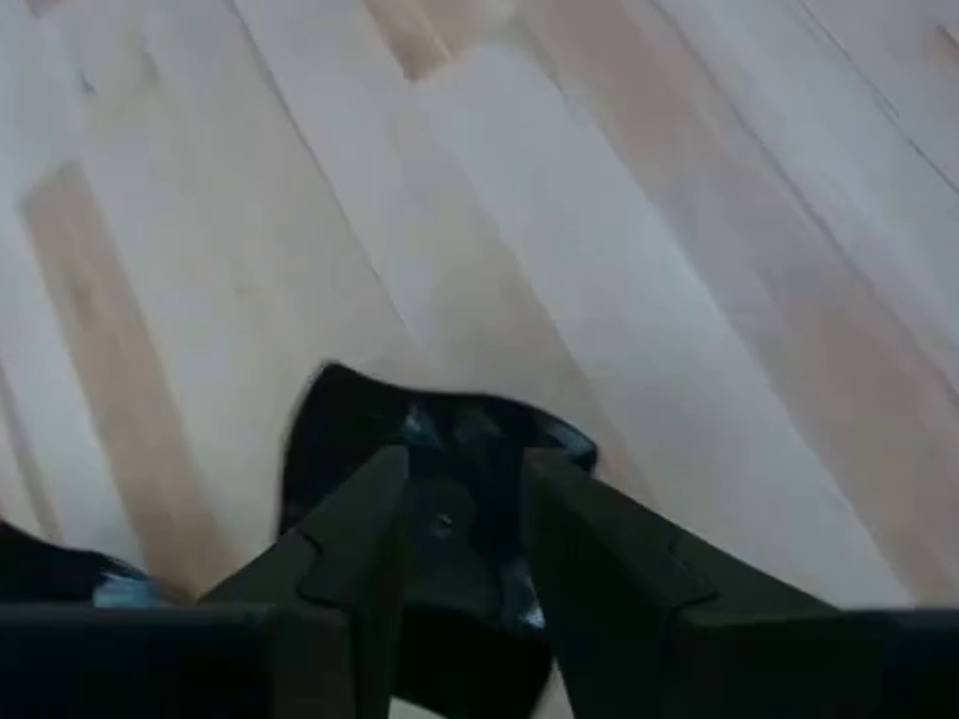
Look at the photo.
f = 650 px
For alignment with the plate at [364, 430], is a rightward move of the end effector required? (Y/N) N
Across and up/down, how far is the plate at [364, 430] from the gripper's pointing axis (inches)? left: 0.8 and down: 1.2
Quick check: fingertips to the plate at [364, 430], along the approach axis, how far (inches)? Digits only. 3.0
